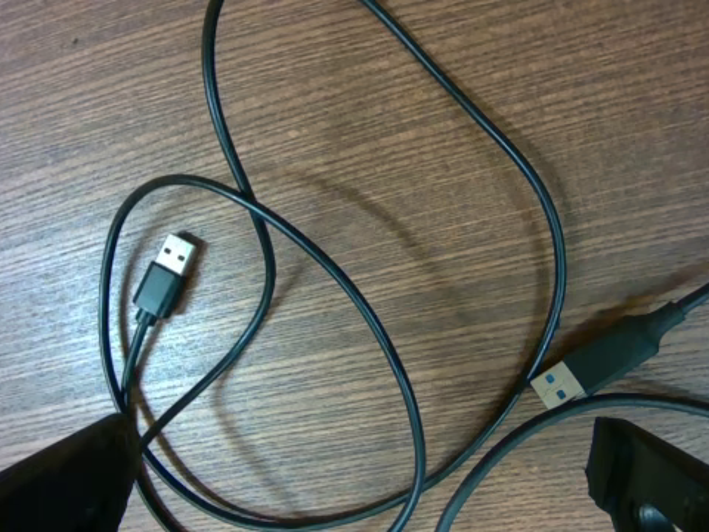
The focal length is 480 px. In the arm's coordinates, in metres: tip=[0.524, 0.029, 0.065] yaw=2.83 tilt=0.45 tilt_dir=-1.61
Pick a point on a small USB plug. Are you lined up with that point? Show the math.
Small USB plug: pixel (160, 290)
Where the gripper would land: (393, 377)
Error right in the picture: about -0.088 m
Error up in the picture: about 0.025 m
Picture right, in the arm's axes = (cos(yaw), sin(yaw)) = (cos(2.83), sin(2.83)) = (-0.952, 0.307)
Picture up, in the arm's axes = (-sin(yaw), cos(yaw)) = (-0.307, -0.952)
Move = error right * picture right + error up * picture up = -0.088 * (-0.952, 0.307) + 0.025 * (-0.307, -0.952) = (0.076, -0.051) m
Goal = tip + move = (0.524, 0.029) + (0.076, -0.051) = (0.600, -0.022) m
Length of the move = sqrt(0.076^2 + (-0.051)^2) = 0.092 m
Lined up (within 0.02 m)? 0.092 >= 0.02, so no
